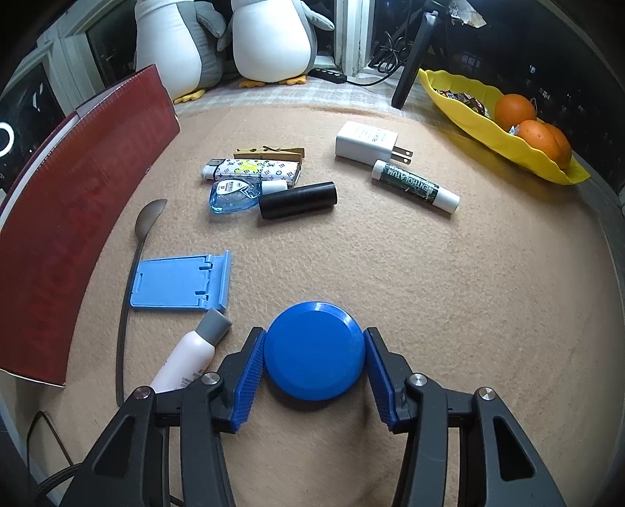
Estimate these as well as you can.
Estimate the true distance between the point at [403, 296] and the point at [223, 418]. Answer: 11.6 cm
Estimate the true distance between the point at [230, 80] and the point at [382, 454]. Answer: 53.2 cm
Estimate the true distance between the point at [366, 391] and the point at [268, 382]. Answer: 5.2 cm
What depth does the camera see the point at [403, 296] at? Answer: 13.7 cm
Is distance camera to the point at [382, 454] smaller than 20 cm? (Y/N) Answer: Y
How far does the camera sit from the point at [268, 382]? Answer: 11.7 cm
